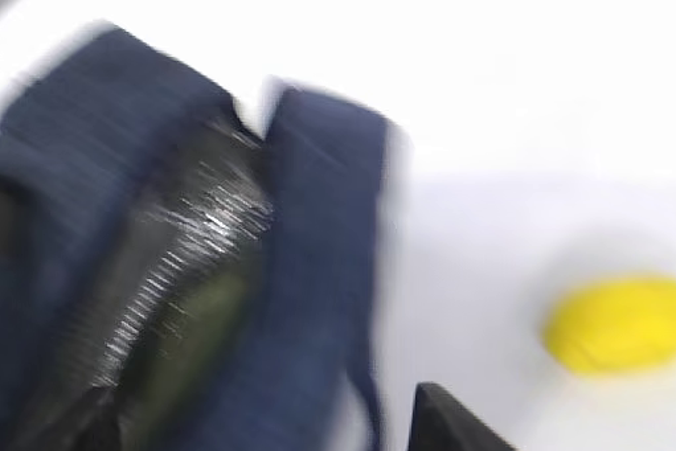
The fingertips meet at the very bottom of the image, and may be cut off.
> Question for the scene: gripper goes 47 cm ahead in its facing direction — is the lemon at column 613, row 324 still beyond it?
No
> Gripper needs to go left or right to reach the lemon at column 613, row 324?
right
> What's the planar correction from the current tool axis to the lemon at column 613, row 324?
19.8 cm to the right, 9.1 cm down
